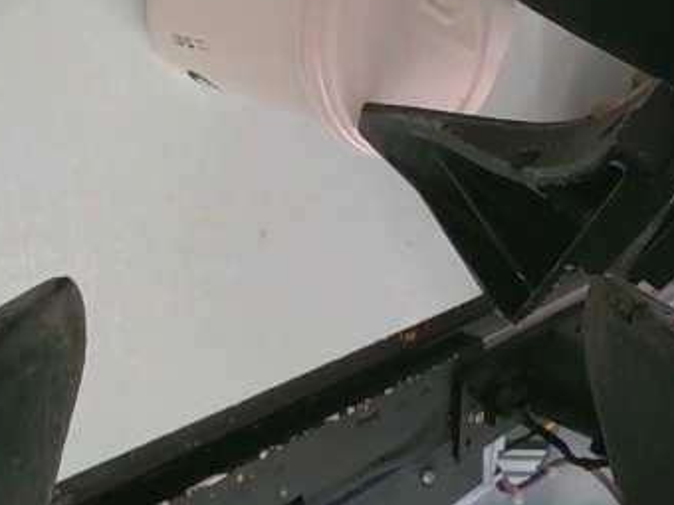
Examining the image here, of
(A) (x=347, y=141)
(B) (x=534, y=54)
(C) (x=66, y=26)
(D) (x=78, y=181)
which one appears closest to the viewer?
(A) (x=347, y=141)

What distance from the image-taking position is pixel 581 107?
0.621 m

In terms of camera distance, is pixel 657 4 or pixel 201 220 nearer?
pixel 657 4

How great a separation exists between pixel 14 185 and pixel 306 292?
177mm

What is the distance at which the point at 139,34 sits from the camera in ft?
1.140

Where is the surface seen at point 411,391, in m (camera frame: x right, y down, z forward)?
(0.048, 0.087, 0.550)

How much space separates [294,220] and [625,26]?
0.208 m

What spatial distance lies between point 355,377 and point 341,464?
0.170ft

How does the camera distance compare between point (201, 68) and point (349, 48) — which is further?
point (201, 68)

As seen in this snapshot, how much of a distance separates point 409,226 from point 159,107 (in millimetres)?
194

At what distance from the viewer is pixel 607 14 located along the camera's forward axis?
0.279 meters

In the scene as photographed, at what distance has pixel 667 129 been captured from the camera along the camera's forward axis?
16.4 cm

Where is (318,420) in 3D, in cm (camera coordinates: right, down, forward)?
(-1.0, 9.5, 49.1)

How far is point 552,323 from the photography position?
653 mm

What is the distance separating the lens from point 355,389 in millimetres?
515

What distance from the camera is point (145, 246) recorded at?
1.239ft

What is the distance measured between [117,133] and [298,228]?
0.120 metres

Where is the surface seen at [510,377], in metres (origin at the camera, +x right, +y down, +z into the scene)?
(0.125, 0.089, 0.619)

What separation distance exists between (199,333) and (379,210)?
13.1 centimetres

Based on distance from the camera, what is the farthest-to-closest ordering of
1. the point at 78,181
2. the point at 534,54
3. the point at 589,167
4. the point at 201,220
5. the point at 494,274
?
the point at 534,54 → the point at 201,220 → the point at 78,181 → the point at 494,274 → the point at 589,167

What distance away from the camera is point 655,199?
169 mm

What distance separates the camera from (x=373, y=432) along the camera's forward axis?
530mm

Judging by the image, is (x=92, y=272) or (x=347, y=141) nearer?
(x=347, y=141)
